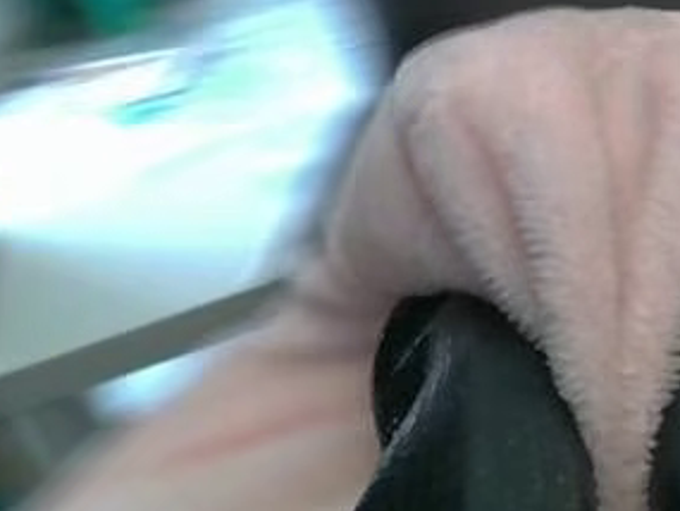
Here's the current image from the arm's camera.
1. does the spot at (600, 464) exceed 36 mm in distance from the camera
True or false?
true
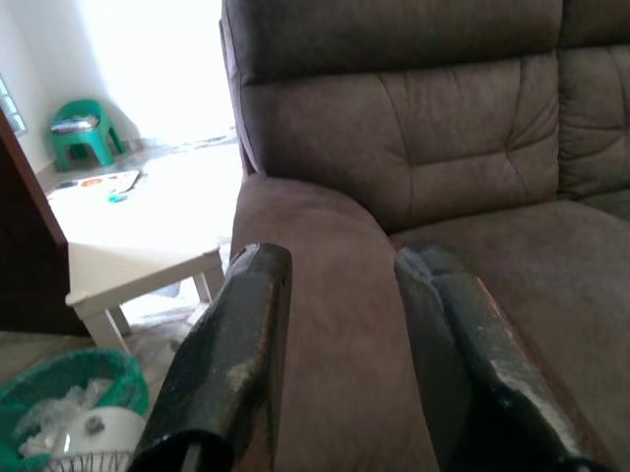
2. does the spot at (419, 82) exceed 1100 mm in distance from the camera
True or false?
false
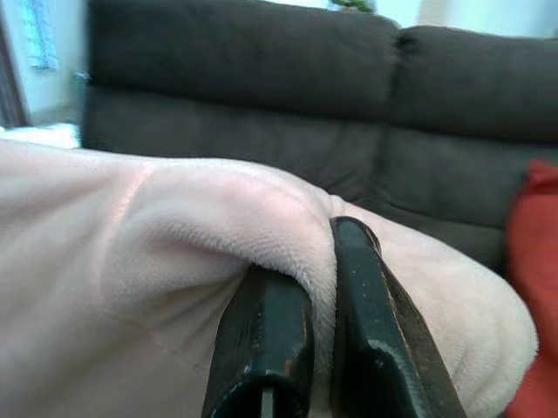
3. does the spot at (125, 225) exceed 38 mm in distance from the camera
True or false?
true
